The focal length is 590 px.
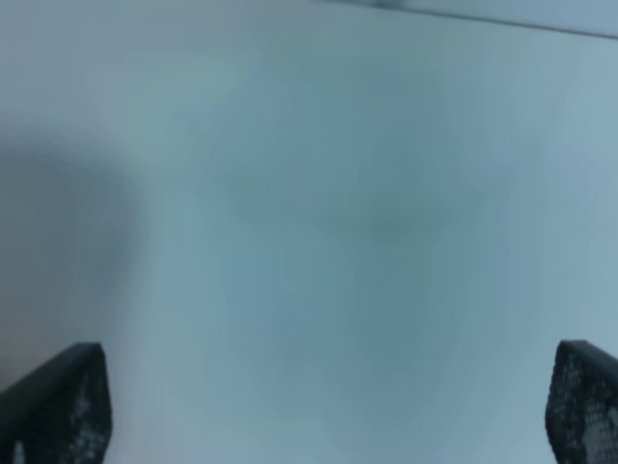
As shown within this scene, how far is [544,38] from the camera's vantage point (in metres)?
0.306

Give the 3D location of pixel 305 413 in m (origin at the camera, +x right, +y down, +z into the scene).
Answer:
(-0.003, 0.090, 0.295)

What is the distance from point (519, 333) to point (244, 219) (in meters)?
0.150

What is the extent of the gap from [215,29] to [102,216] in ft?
0.367

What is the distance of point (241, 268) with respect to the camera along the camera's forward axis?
0.977 feet

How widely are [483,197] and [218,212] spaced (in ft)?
0.444

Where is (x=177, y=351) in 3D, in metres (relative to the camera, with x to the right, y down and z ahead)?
(-0.067, 0.059, 0.295)

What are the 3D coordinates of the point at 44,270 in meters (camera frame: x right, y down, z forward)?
(-0.134, 0.019, 0.298)

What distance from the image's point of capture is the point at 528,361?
0.297 metres

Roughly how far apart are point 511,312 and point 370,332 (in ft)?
0.235

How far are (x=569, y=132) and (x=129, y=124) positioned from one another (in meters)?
0.224

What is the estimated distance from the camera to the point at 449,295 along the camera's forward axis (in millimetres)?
298

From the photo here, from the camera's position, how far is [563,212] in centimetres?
30.1

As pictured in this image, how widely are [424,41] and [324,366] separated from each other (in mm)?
175

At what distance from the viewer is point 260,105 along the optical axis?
0.995 ft

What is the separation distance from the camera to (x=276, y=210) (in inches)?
11.81

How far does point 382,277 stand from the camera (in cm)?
29.8

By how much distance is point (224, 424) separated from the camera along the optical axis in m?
0.294
